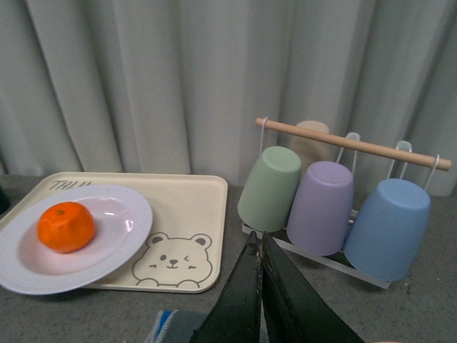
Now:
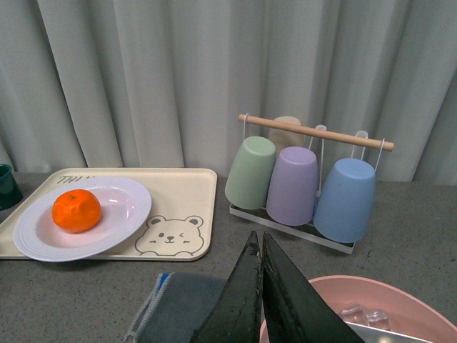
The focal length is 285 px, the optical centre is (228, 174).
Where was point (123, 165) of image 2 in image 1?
[123, 169]
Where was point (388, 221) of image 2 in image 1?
[427, 247]
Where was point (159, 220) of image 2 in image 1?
[161, 238]
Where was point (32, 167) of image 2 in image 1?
[24, 169]
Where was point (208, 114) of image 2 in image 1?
[219, 116]
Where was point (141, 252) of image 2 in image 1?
[139, 280]
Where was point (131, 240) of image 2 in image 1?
[127, 264]
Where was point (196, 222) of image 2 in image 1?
[203, 242]
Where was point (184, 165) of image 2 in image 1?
[191, 170]
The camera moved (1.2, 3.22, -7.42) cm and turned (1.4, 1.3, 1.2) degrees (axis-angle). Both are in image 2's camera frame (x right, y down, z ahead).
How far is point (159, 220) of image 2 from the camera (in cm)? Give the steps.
Match in image 1: (161, 238)
Lens distortion: small
Corrected for the turn = (161, 238) rotated by (-1.4, -1.3, -1.2) degrees = (155, 247)
Parallax in y = 247 - 220 = 27 px
Pixels from centre = 247 - 174 = 73 px
Depth = (focal length × move down - pixels from centre × move ahead) / parallax = (285 × 3.22 - 73 × (-7.42)) / 27 = (917.7 - (-541.66)) / 27 = 1459.36 / 27 = 54.1 cm
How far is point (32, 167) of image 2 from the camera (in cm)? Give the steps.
Match in image 1: (24, 169)
Lens distortion: small
Corrected for the turn = (24, 169) rotated by (-1.4, -1.3, -1.2) degrees = (14, 180)
Parallax in x = 14 - 32 = -18 px
Pixels from centre = 14 - 228 = -214 px
Depth = (focal length × move right - pixels from centre × move ahead) / parallax = (285 × 1.2 - (-214) × (-7.42)) / (-18) = (342 - 1587.88) / (-18) = -1245.88 / (-18) = 69.2 cm
